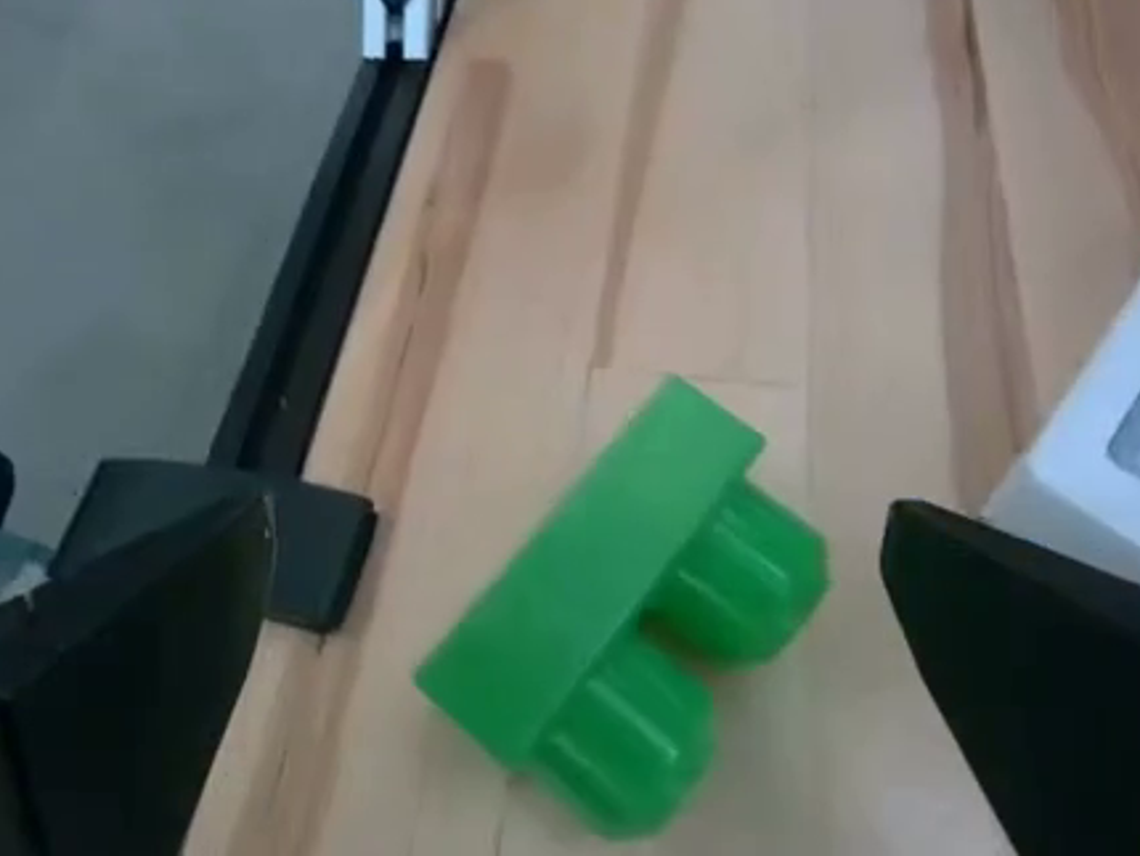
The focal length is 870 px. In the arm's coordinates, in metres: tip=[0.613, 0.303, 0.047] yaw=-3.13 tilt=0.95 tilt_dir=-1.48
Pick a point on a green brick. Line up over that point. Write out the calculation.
Green brick: pixel (627, 605)
Going straight down, the gripper lands at: (587, 575)
Offset right in the image ≈ 0.005 m
Offset up in the image ≈ -0.004 m
Image right, in the arm's axes = (cos(yaw), sin(yaw)) = (cos(-3.13), sin(-3.13)) = (-1.000, -0.012)
Image up, in the arm's axes = (-sin(yaw), cos(yaw)) = (0.012, -1.000)
Move = offset right * image right + offset up * image up = 0.005 * (-1.000, -0.012) + (-0.004) * (0.012, -1.000) = (-0.005, 0.004) m
New position = tip + move = (0.613, 0.303) + (-0.005, 0.004) = (0.608, 0.307) m
Length of the move = sqrt((-0.005)^2 + 0.004^2) = 0.006 m
Lined up before the move (within 0.02 m)? 0.006 < 0.02, so yes
